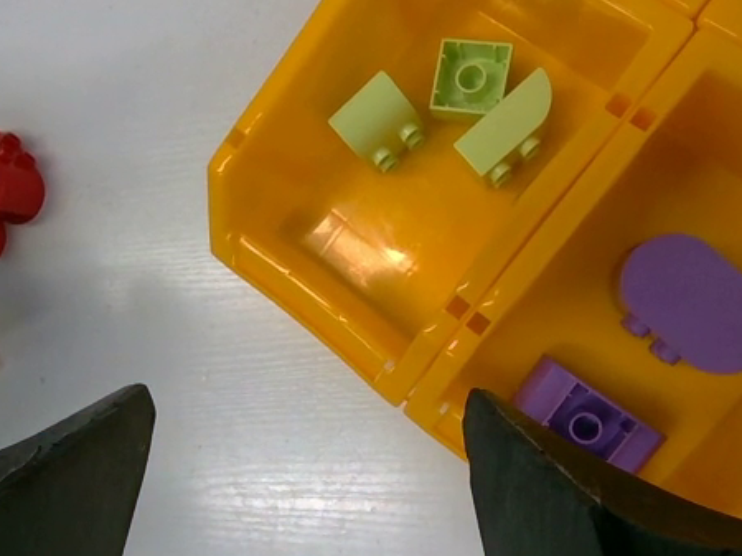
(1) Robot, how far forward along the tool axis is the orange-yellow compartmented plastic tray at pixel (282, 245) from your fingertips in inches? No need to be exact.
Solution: 6 inches.
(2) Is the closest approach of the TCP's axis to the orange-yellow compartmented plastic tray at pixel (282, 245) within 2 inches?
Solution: Nope.
